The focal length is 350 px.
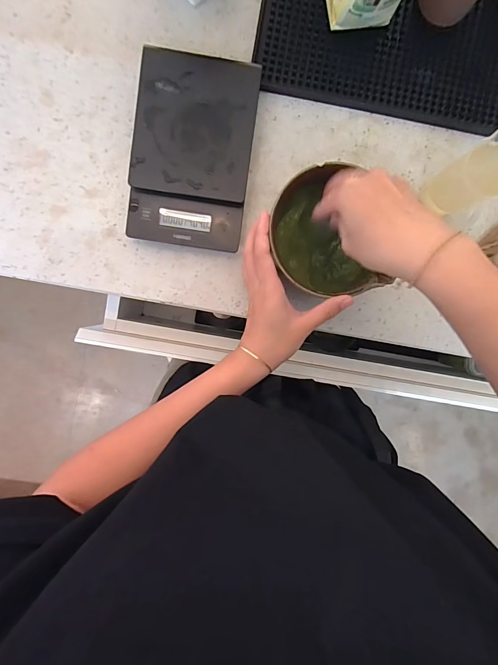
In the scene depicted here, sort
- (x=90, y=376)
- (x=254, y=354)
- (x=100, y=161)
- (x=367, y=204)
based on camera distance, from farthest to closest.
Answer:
(x=90, y=376) > (x=100, y=161) > (x=254, y=354) > (x=367, y=204)

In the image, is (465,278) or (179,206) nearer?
(465,278)

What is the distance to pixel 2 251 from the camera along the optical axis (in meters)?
0.382

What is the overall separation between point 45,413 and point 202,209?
114.9 centimetres

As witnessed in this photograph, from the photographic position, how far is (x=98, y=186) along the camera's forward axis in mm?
380

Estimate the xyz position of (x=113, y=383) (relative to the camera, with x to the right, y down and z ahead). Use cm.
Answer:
(-45.3, 16.9, 117.0)

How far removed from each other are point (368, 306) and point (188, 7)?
14.72 inches

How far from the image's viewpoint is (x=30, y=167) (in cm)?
37.8

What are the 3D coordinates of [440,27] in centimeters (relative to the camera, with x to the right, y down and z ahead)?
(20.1, -31.9, 36.6)

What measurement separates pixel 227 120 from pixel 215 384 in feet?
0.867

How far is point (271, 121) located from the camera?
0.382m

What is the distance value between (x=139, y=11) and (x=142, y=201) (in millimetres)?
199

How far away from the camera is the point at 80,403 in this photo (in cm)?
119.0

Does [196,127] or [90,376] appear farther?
[90,376]

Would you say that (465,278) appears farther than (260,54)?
No

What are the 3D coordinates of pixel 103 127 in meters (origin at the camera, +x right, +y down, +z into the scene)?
(-0.156, -0.220, 0.375)

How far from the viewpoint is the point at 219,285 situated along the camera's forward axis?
397 mm

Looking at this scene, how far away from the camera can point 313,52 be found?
37.4 cm

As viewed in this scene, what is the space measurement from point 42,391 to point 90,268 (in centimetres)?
102.8

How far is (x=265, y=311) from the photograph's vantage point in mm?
330

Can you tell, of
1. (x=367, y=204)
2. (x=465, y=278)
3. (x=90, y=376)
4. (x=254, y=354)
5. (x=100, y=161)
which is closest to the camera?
(x=465, y=278)

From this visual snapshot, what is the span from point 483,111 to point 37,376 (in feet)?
4.405

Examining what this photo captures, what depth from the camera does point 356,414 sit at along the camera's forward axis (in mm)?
425
